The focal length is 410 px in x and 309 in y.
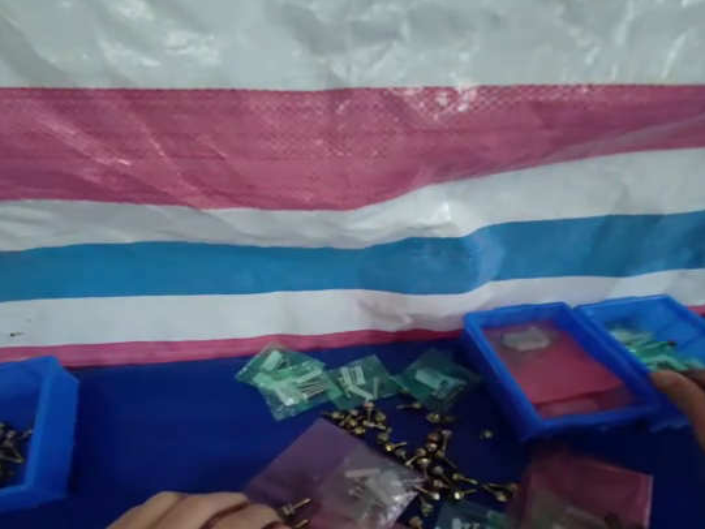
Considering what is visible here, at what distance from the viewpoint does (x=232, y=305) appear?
37.3 centimetres

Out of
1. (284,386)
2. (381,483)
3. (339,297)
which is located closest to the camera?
(381,483)

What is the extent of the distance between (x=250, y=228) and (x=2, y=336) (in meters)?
0.296

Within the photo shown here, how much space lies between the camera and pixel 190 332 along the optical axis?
15.06 inches

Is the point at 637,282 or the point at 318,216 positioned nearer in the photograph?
the point at 318,216

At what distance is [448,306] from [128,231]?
0.259 metres

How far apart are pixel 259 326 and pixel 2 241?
0.201 metres

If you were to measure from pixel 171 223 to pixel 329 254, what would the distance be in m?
0.114

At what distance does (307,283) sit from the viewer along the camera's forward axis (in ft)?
1.177

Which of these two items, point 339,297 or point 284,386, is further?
point 339,297

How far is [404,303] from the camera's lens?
368 mm

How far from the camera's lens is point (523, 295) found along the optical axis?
388mm

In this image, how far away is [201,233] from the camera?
29.1 cm

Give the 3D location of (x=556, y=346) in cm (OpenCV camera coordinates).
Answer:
(17.6, 9.2, 34.1)

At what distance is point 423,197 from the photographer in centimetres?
28.6

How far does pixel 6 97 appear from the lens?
21.9 centimetres

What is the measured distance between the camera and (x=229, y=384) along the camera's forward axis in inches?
13.70

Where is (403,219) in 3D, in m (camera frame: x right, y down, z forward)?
(0.033, -0.037, 0.288)

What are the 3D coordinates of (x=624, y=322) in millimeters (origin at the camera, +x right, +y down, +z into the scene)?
(262, 73, 389)

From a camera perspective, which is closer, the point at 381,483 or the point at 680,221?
the point at 381,483

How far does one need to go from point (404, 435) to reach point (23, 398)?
1.048 ft

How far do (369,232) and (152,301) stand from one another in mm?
223

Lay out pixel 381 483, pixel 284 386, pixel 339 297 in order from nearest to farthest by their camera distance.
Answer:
pixel 381 483, pixel 284 386, pixel 339 297
